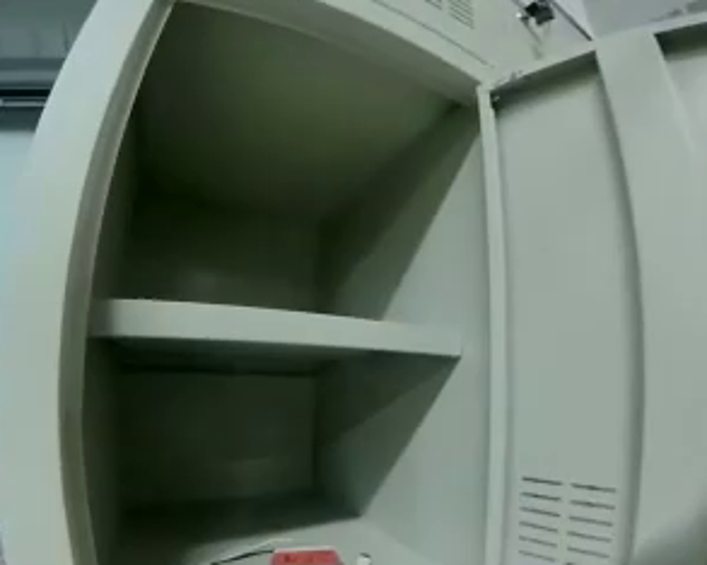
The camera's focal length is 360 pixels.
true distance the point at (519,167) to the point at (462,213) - 69 millimetres
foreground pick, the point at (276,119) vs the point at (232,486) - the point at (276,119)
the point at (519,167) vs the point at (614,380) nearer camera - the point at (614,380)
